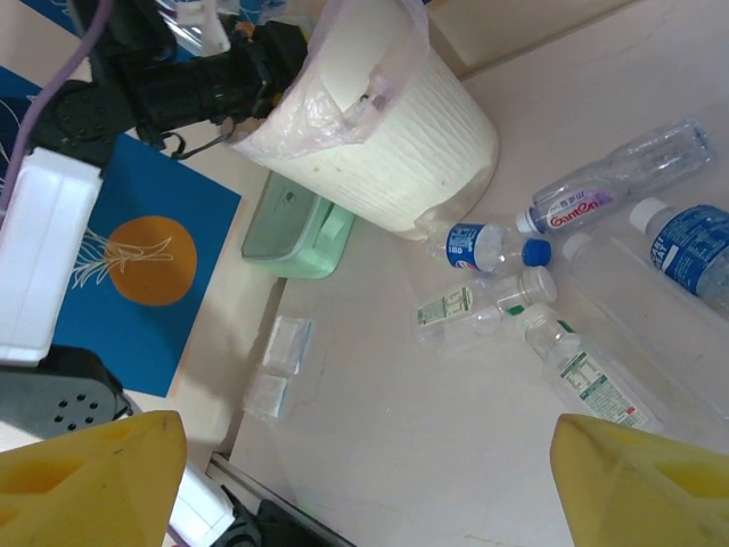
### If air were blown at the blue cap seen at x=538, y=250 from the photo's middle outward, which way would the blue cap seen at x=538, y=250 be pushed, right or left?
right

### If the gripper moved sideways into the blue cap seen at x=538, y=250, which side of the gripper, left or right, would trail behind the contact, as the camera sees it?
left

